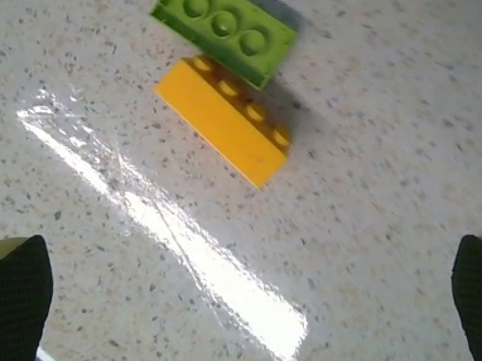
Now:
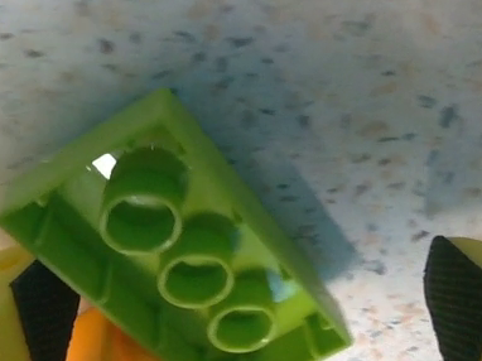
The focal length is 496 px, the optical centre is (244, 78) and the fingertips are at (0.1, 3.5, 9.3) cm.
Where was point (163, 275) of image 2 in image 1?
[209, 24]
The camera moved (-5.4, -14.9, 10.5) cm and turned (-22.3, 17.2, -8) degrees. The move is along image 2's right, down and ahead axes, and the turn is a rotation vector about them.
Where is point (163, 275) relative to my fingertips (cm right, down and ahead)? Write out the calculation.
Same point in image 1: (209, 24)
Lens distortion: small
With the camera's turn undone = (209, 24) rotated by (22.3, -17.2, 8) degrees = (59, -223)
Disparity in y = -223 - 275 = -498 px
Pixels from centre = -223 - 78 = -301 px
Depth = (focal length * move down - pixels from centre * move ahead) / disparity = (496 * (-14.9) - (-301) * 10.5) / (-498) = (-7390.4 - (-3160.5)) / (-498) = -4229.9 / (-498) = 8.5 cm
Right of the camera = (x - centre x) * depth / focal length = (163 - 244) * 8.5 / 496 = -1.4 cm
Down from the camera = (y - centre y) * depth / focal length = (275 - 78) * 8.5 / 496 = 3.4 cm
From the fingertips = (right, down, depth) - fingertips = (-1.4, 3.4, 8.5) - (0.1, 3.5, 9.3) = (-1.5, -0.1, -0.8) cm
Would closing now pinch that exact spot? yes
